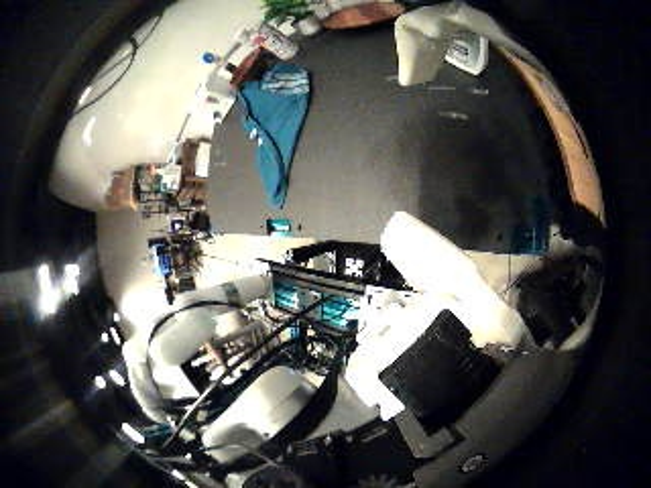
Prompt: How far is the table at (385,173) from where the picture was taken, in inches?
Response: Around 9.0 inches.

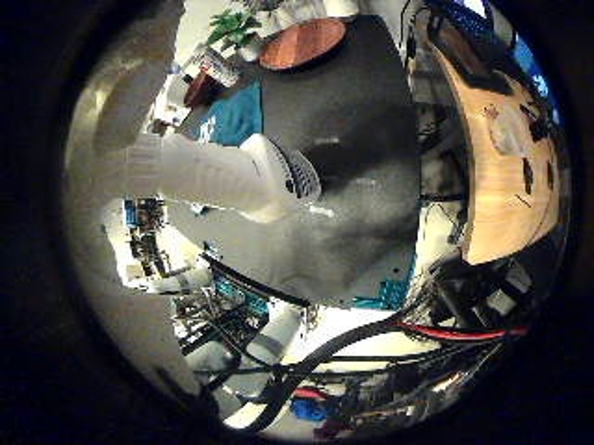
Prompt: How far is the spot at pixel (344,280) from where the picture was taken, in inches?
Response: Around 9.4 inches.

